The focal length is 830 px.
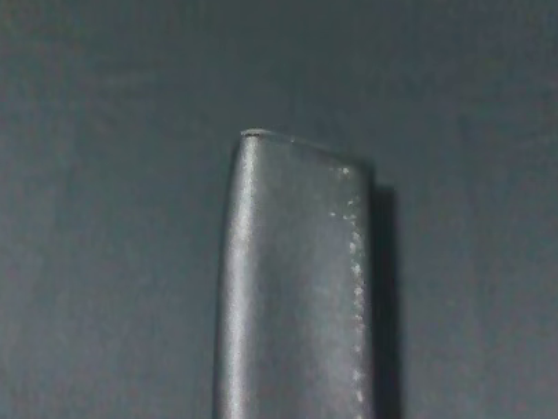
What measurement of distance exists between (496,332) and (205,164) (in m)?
0.176

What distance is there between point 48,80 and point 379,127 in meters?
0.196

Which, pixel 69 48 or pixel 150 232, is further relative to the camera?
pixel 69 48

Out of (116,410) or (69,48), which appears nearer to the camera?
(116,410)

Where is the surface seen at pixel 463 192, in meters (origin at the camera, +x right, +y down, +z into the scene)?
(0.100, -0.009, 0.451)

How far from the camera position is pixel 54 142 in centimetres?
46.8

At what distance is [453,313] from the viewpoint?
16.63 inches

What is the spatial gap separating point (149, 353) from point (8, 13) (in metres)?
0.237

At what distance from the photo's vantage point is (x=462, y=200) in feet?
1.474

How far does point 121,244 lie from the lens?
0.441 meters

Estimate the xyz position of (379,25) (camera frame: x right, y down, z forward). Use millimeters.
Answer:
(61, -111, 498)

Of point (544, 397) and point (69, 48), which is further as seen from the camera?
point (69, 48)

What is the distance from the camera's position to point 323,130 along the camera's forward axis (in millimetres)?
469

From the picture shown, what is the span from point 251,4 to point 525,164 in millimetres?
189

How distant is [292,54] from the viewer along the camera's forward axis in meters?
0.491

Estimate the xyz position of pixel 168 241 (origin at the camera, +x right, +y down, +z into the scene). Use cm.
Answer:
(-5.9, 1.7, 44.1)

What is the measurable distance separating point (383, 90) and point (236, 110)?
3.39 inches

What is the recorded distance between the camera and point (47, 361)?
0.414 m

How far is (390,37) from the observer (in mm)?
494

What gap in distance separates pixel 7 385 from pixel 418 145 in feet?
0.816

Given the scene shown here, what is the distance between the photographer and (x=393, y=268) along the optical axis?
43.2cm
